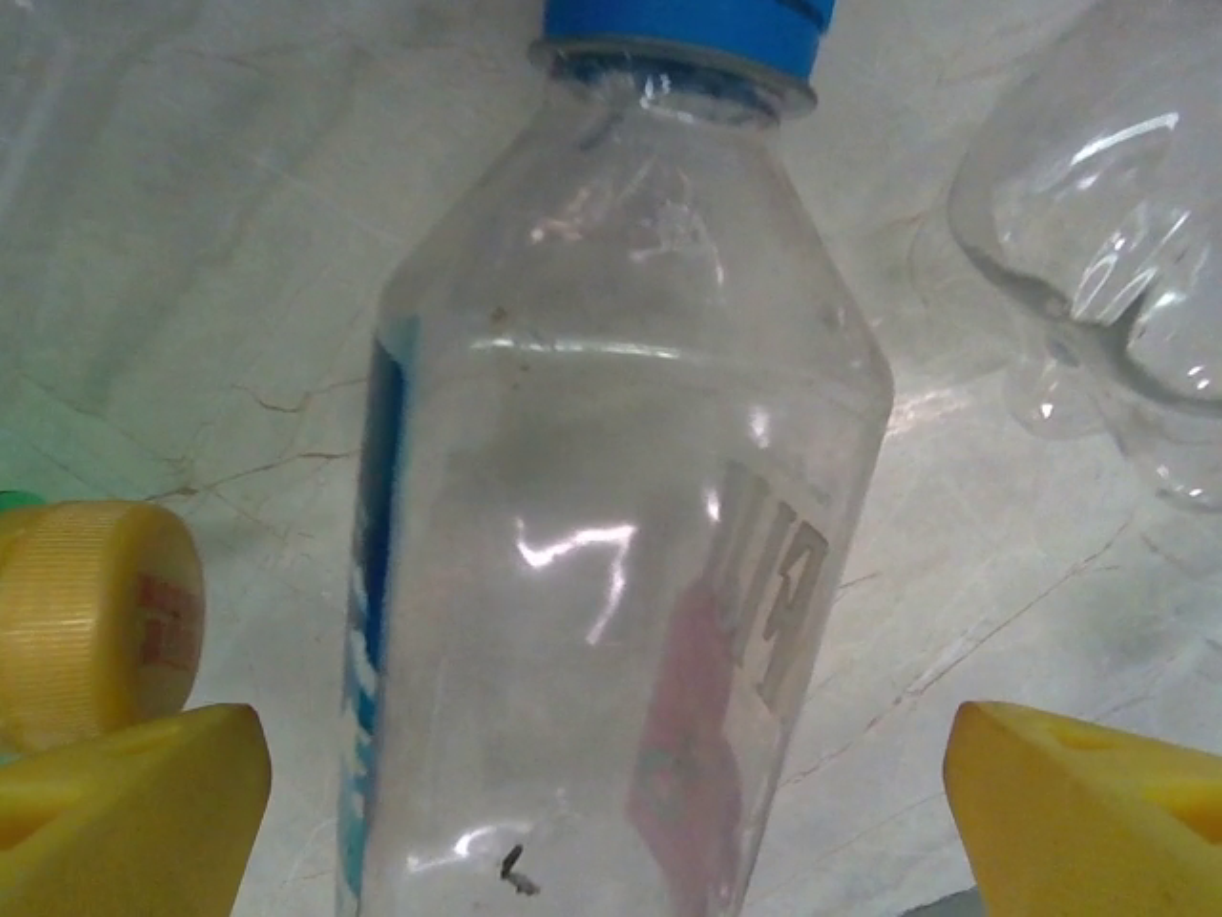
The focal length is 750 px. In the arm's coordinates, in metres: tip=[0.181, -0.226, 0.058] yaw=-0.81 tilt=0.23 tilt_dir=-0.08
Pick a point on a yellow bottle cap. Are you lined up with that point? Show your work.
Yellow bottle cap: at (96, 621)
Going straight down, the gripper lands at: (562, 591)
Error right in the image: about -0.054 m
Error up in the image: about 0.023 m, after correcting for the viewing angle (in raw pixels, the point is below the landing spot)
Image right, in the arm's axes = (cos(yaw), sin(yaw)) = (cos(-0.81), sin(-0.81)) = (0.689, -0.724)
Image up, in the arm's axes = (-sin(yaw), cos(yaw)) = (0.724, 0.689)
Move = error right * image right + error up * image up = -0.054 * (0.689, -0.724) + 0.023 * (0.724, 0.689) = (-0.021, 0.055) m
Goal = tip + move = (0.181, -0.226) + (-0.021, 0.055) = (0.160, -0.171) m
Distance to move = sqrt((-0.021)^2 + 0.055^2) = 0.059 m
Lined up (within 0.02 m)? 0.059 >= 0.02, so no
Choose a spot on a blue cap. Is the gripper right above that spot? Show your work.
Blue cap: at (688, 27)
Going straight down, the gripper lands at: (562, 591)
Error right in the image: about 0.008 m
Error up in the image: about 0.079 m
Image right, in the arm's axes = (cos(yaw), sin(yaw)) = (cos(-0.81), sin(-0.81)) = (0.689, -0.724)
Image up, in the arm's axes = (-sin(yaw), cos(yaw)) = (0.724, 0.689)
Move = error right * image right + error up * image up = 0.008 * (0.689, -0.724) + 0.079 * (0.724, 0.689) = (0.063, 0.049) m
Goal = tip + move = (0.181, -0.226) + (0.063, 0.049) = (0.244, -0.177) m
Distance to move = sqrt(0.063^2 + 0.049^2) = 0.080 m
Lined up (within 0.02 m)? 0.080 >= 0.02, so no
